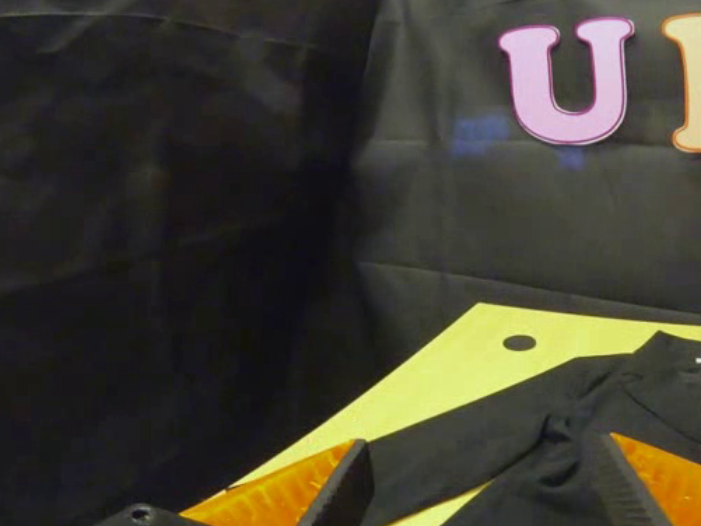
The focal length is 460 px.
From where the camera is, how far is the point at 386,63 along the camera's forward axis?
41.31 inches

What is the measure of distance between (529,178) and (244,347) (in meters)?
0.71

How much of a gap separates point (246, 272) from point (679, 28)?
3.184ft

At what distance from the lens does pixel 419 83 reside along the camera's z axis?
102.4 centimetres

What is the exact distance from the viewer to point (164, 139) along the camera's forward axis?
0.64 m

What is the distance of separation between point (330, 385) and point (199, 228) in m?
0.60

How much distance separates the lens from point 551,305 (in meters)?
0.89

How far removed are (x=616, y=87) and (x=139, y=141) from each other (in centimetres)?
85.0

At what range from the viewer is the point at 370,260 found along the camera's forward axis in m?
1.19

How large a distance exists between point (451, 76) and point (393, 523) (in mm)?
1015

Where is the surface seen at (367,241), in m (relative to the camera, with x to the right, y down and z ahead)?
(0.043, -0.064, 1.176)

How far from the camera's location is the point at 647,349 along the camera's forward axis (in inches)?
20.29

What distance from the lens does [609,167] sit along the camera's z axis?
73.3 cm

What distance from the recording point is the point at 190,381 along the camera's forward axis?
2.376 feet

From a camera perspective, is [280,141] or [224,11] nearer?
[224,11]

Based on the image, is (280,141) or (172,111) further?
(280,141)

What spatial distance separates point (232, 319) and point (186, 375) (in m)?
0.16

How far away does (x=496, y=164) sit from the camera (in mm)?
920

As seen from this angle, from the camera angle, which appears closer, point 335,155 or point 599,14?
point 599,14

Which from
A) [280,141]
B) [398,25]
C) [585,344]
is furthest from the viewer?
[398,25]

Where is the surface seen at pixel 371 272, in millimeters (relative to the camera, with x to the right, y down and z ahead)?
(55, 28, 1197)

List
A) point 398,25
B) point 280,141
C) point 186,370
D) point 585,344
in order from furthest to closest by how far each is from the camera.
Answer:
point 398,25, point 280,141, point 186,370, point 585,344

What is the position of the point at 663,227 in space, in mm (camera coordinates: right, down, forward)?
(578, -71, 674)
